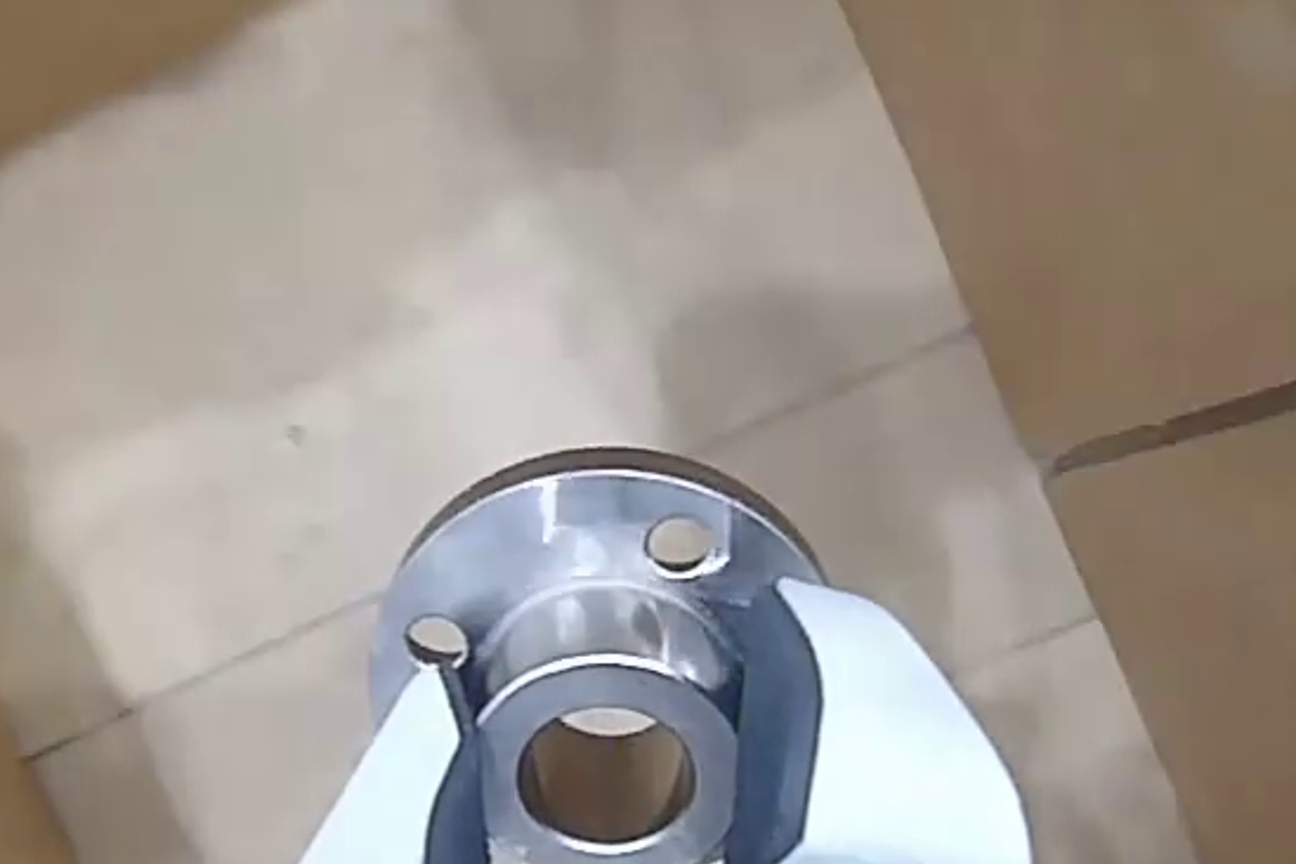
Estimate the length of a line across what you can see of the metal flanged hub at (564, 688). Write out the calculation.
Actual span ≈ 4.6 cm
Edges: (504, 853), (651, 454)
Span in pixels = sqrt((651 - 504)^2 + (853 - 454)^2) = 425 px
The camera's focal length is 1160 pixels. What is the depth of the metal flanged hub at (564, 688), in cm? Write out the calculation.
Distance = focal length * actual span / span in pixels = 1160 * 4.6 / 425 = 12.6 cm
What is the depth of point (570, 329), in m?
0.230
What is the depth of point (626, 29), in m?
0.223
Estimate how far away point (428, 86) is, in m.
0.227
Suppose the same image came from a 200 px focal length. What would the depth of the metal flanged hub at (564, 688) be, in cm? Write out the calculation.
Distance = focal length * actual span / span in pixels = 200 * 4.6 / 425 = 2.2 cm
